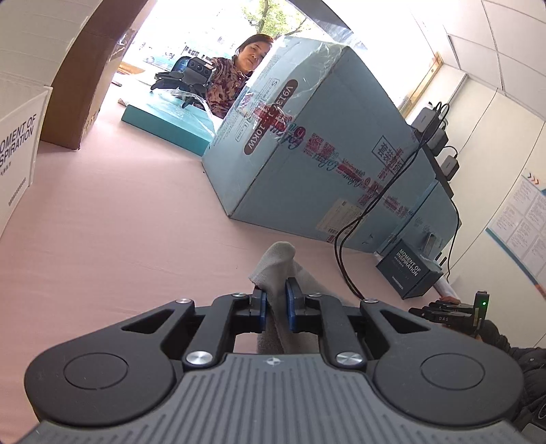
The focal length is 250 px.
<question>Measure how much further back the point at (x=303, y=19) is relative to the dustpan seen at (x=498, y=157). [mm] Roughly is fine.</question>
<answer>not in frame</answer>
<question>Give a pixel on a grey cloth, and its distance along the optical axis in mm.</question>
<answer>(x=275, y=263), 141 millimetres</answer>
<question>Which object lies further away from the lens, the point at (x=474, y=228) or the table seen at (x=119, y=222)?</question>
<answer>point at (x=474, y=228)</answer>
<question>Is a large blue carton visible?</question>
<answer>yes</answer>
